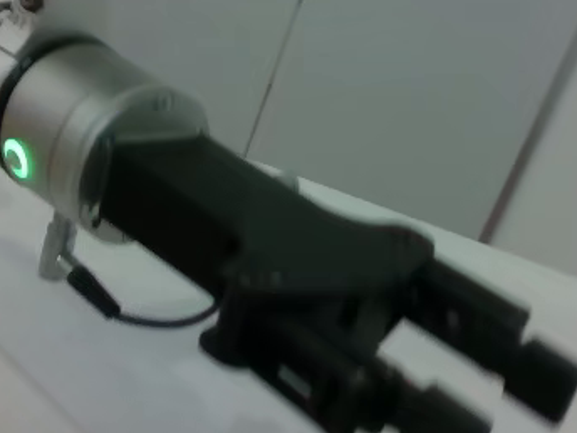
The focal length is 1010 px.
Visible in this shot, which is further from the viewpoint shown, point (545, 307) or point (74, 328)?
point (545, 307)

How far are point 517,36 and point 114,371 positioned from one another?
87.2 cm

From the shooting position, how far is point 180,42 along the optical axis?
1268 mm

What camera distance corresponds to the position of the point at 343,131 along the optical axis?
1286 mm

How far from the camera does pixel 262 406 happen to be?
19.11 inches

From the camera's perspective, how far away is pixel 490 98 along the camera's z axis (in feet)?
4.074

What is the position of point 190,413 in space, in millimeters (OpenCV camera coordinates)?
(-44, 88, 459)

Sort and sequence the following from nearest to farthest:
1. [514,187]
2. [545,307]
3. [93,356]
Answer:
[93,356], [545,307], [514,187]

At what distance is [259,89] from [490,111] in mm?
291

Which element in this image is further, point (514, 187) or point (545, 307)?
point (514, 187)

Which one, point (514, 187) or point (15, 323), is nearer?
point (15, 323)

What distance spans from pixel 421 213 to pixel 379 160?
0.092 m

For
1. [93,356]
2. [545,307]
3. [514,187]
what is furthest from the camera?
[514,187]

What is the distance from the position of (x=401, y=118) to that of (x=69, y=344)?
33.59 inches

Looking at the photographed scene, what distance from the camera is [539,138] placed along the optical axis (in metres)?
1.240

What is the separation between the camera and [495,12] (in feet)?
3.938

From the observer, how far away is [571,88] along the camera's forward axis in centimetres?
118.9

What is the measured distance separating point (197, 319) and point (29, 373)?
0.364ft

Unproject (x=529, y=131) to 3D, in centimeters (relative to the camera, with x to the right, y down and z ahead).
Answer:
(29.9, -10.5, 125.2)

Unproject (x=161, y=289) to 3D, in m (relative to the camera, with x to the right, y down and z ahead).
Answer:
(-0.067, 0.039, 0.543)

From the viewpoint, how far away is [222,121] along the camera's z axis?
130.6 centimetres

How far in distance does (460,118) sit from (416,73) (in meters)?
0.080

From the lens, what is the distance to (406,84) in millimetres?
1250
